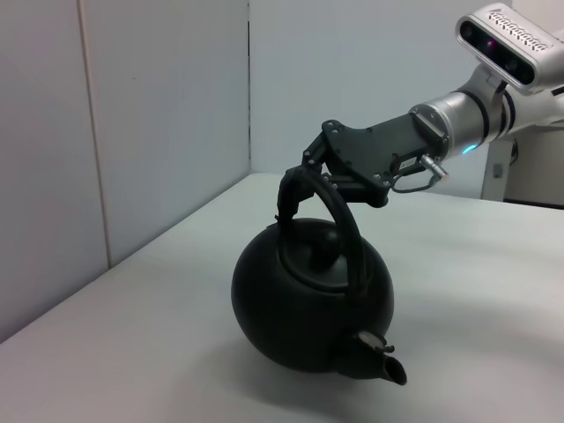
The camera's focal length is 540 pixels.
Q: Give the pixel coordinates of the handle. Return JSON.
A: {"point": [339, 212]}
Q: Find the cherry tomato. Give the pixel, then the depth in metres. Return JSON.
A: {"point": null, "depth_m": null}
